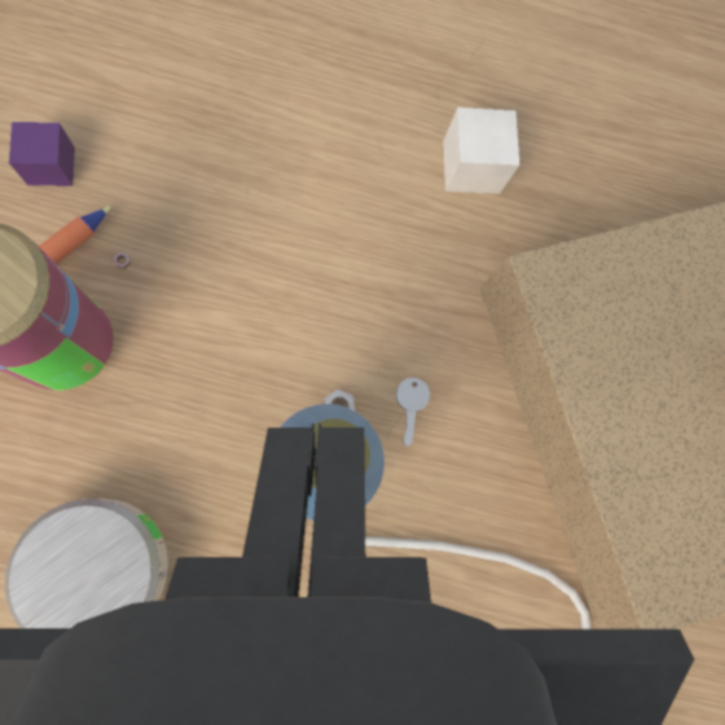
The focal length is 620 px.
[INFO] depth at the box at (x=628, y=407): 382 mm
[INFO] depth at the cube at (x=480, y=150): 431 mm
[INFO] the key at (x=412, y=403) camera range: 428 mm
[INFO] the key at (x=412, y=403) to the can at (x=47, y=320) straight line: 231 mm
[INFO] lens-to-spot at (x=680, y=255) distance: 408 mm
[INFO] straight-line distance the marker at (x=73, y=234) to the box at (x=628, y=407): 376 mm
[INFO] the spot at (x=139, y=306) depth value: 424 mm
